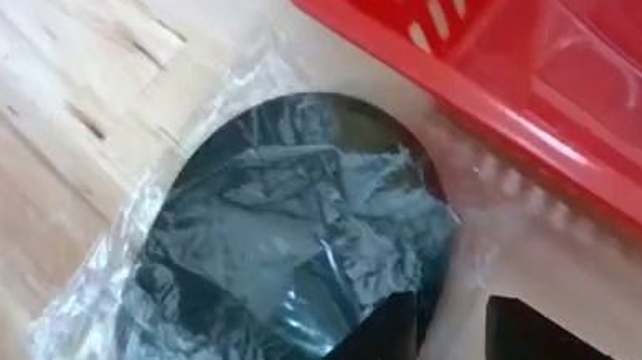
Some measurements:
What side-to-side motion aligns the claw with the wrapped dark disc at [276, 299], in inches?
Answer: 1.6 in left.
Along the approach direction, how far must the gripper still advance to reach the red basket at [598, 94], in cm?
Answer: Roughly 3.4 cm.
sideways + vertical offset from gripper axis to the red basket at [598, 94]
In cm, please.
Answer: 3.6 cm right, 3.9 cm up.
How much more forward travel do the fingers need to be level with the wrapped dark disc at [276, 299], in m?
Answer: Roughly 0.014 m.
